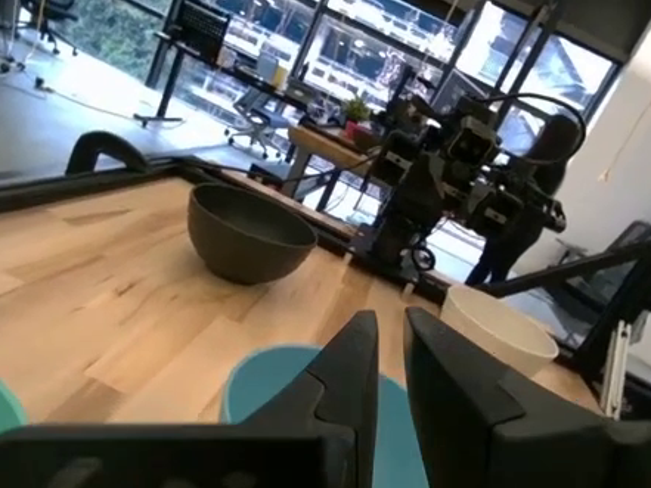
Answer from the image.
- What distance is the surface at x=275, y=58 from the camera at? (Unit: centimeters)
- 449.8 centimeters
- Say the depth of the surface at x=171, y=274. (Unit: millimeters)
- 496 millimeters
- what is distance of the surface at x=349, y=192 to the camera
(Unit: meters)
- 3.570 meters
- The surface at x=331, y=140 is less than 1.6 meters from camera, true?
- no
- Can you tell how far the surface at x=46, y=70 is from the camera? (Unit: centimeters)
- 471.0 centimeters
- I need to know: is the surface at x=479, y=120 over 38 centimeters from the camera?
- yes
